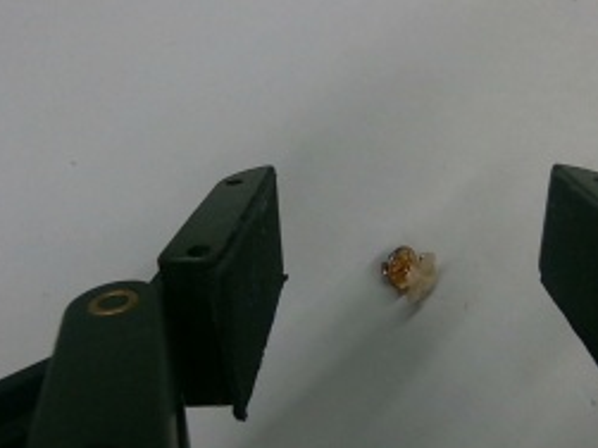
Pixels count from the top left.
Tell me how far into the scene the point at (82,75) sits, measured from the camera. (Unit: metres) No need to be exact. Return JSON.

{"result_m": 0.17}

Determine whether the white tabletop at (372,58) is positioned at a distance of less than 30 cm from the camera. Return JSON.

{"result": true}

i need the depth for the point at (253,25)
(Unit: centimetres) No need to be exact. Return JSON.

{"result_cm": 16}

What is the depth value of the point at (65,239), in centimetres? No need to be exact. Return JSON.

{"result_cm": 15}

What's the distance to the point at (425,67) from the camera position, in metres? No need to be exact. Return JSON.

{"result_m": 0.15}

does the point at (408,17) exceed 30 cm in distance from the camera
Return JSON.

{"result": false}

